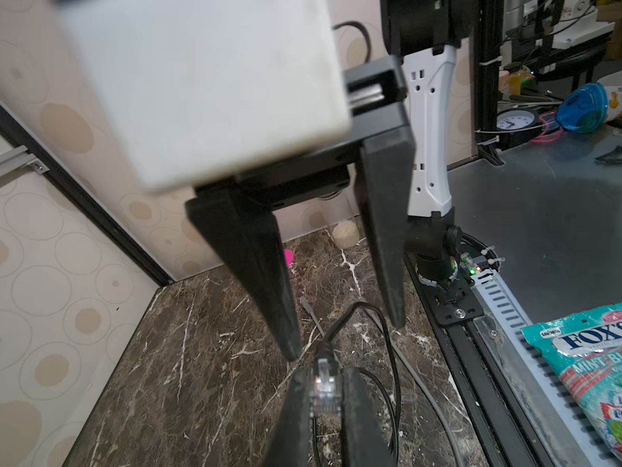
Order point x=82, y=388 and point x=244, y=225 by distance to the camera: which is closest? Point x=244, y=225 is closer.
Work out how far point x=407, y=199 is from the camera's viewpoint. Approximately 10.2 centimeters.
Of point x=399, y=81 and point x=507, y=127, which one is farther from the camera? That's point x=507, y=127.
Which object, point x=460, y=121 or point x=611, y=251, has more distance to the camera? Point x=460, y=121, I'd say.
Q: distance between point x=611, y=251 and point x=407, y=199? ~50.2 centimeters
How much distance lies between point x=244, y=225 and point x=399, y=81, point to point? Roughly 8.1 centimeters.
